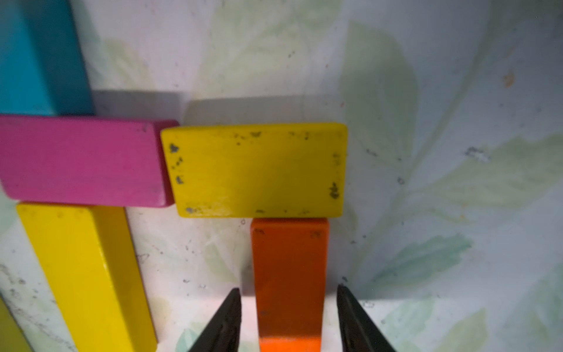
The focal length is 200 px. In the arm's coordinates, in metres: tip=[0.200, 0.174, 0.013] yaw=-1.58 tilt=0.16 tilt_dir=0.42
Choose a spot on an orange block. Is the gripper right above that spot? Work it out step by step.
Orange block: pixel (289, 268)
Going straight down, the gripper lands at: (284, 293)
Error right in the image ≈ 0.003 m
Error up in the image ≈ 0.024 m
Image right, in the arm's axes = (cos(yaw), sin(yaw)) = (cos(-1.58), sin(-1.58)) = (-0.009, -1.000)
Image up, in the arm's axes = (-sin(yaw), cos(yaw)) = (1.000, -0.009)
Move = error right × image right + error up × image up = 0.003 × (-0.009, -1.000) + 0.024 × (1.000, -0.009) = (0.024, -0.003) m
Goal = tip + move = (0.200, 0.174) + (0.024, -0.003) = (0.224, 0.171) m
Length of the move = √(0.024² + (-0.003)²) = 0.024 m
Lined up (within 0.02 m)? 0.024 ≥ 0.02, so no
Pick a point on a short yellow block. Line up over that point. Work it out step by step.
Short yellow block: pixel (256, 170)
Going straight down, the gripper lands at: (284, 293)
Error right in the image ≈ -0.009 m
Error up in the image ≈ 0.061 m
Image right, in the arm's axes = (cos(yaw), sin(yaw)) = (cos(-1.58), sin(-1.58)) = (-0.009, -1.000)
Image up, in the arm's axes = (-sin(yaw), cos(yaw)) = (1.000, -0.009)
Move = error right × image right + error up × image up = -0.009 × (-0.009, -1.000) + 0.061 × (1.000, -0.009) = (0.061, 0.008) m
Goal = tip + move = (0.200, 0.174) + (0.061, 0.008) = (0.261, 0.182) m
Length of the move = √(0.061² + 0.008²) = 0.062 m
Lined up to begin with (within 0.02 m)? 0.062 ≥ 0.02, so no
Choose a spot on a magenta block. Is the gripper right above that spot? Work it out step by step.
Magenta block: pixel (82, 162)
Going straight down, the gripper lands at: (284, 293)
Error right in the image ≈ -0.069 m
Error up in the image ≈ 0.062 m
Image right, in the arm's axes = (cos(yaw), sin(yaw)) = (cos(-1.58), sin(-1.58)) = (-0.009, -1.000)
Image up, in the arm's axes = (-sin(yaw), cos(yaw)) = (1.000, -0.009)
Move = error right × image right + error up × image up = -0.069 × (-0.009, -1.000) + 0.062 × (1.000, -0.009) = (0.063, 0.068) m
Goal = tip + move = (0.200, 0.174) + (0.063, 0.068) = (0.263, 0.242) m
Length of the move = √(0.063² + 0.068²) = 0.093 m
Lined up (within 0.02 m)? 0.093 ≥ 0.02, so no
